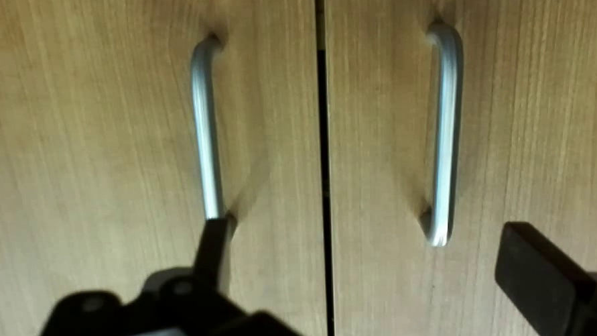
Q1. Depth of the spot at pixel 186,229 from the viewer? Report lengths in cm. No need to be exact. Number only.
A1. 27

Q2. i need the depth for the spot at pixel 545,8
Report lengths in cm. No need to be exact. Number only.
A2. 23

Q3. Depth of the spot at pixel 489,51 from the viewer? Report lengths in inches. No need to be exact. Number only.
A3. 9

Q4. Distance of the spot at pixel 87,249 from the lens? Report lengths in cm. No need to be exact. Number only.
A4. 28

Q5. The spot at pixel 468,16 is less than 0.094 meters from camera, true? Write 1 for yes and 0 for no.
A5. 0

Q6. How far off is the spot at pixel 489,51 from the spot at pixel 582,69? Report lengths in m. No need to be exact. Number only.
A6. 0.04

